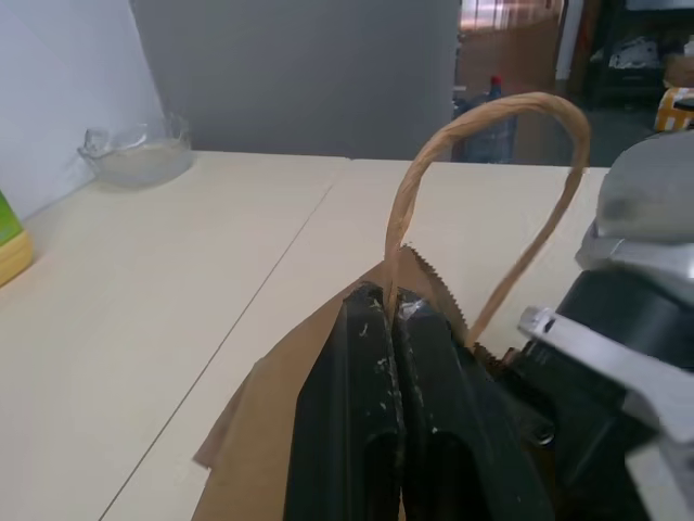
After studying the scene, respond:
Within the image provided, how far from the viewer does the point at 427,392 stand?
0.200 feet

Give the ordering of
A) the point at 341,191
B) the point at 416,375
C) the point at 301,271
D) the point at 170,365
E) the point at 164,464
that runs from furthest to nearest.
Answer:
the point at 341,191
the point at 301,271
the point at 170,365
the point at 164,464
the point at 416,375

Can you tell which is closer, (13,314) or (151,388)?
(151,388)

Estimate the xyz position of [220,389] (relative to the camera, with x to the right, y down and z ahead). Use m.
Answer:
(-0.098, 0.098, 0.328)

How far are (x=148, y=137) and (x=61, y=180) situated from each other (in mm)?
156

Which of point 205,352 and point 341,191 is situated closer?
point 205,352

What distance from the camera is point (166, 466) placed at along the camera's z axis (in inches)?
10.96

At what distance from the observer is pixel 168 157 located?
667mm

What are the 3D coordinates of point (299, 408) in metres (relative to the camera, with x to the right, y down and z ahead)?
(-0.007, 0.022, 0.064)

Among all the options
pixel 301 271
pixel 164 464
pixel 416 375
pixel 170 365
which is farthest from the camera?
pixel 301 271

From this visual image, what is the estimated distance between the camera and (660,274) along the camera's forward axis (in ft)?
0.46

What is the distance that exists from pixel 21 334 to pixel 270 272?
0.24 meters

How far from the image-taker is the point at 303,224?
1.716 feet

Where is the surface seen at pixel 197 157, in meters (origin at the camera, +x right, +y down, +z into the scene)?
(-0.260, -0.179, 0.739)

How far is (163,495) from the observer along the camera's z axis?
0.26 metres

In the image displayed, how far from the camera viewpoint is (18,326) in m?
0.41

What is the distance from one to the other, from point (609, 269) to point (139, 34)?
849mm

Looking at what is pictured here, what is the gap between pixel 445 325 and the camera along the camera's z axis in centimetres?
7.3

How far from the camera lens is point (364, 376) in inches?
2.52

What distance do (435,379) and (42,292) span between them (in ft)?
1.71

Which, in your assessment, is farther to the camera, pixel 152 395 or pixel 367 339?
pixel 152 395

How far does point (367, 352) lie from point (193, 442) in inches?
10.69

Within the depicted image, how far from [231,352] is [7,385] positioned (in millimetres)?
186
